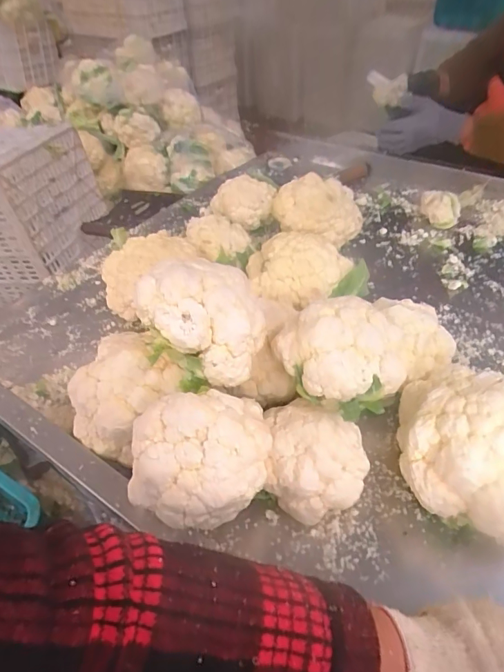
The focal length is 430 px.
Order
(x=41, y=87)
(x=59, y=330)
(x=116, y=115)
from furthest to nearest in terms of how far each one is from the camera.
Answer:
(x=41, y=87), (x=116, y=115), (x=59, y=330)

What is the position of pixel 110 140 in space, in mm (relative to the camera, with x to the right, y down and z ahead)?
(-498, -690, 1525)

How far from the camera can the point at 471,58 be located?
3.516 feet

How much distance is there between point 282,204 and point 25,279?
68.3cm

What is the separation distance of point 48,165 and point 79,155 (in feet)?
0.319

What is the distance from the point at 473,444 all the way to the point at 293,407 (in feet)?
0.619

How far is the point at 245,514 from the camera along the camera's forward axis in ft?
1.647

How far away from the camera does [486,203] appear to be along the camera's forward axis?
0.987 meters

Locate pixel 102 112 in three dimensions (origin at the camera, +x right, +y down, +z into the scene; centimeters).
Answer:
(-50.3, -75.3, 145.5)

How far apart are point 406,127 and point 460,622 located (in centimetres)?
93.5

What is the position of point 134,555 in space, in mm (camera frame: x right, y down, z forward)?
(-78, 145, 286)

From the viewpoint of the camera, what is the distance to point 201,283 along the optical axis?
1.498ft

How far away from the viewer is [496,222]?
0.951 metres

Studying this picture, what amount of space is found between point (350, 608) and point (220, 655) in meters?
0.104

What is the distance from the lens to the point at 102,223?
118.9 cm

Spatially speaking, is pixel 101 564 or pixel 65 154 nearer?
pixel 101 564

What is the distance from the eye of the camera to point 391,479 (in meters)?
0.535

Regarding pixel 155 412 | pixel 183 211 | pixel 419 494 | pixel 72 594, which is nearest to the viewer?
pixel 72 594

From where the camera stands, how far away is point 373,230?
0.965 m

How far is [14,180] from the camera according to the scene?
38.85 inches

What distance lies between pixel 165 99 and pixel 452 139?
0.979 metres

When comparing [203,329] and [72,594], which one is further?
[203,329]

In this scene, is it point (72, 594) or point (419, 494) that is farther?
point (419, 494)
